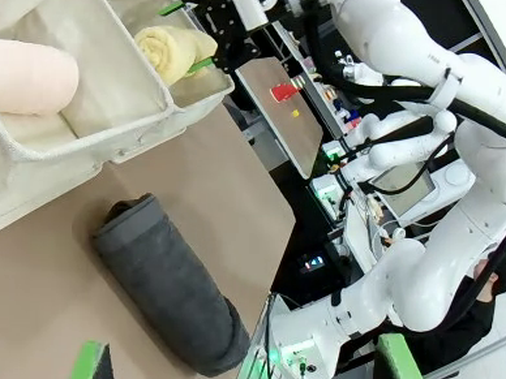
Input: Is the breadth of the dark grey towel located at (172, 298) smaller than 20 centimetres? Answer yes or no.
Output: yes
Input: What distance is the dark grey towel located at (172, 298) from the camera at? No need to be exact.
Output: About 48 centimetres from the camera.
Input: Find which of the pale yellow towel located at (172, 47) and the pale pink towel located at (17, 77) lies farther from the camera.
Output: I'd go with the pale yellow towel.
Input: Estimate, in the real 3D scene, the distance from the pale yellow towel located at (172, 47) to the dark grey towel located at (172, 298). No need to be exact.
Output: About 32 centimetres apart.
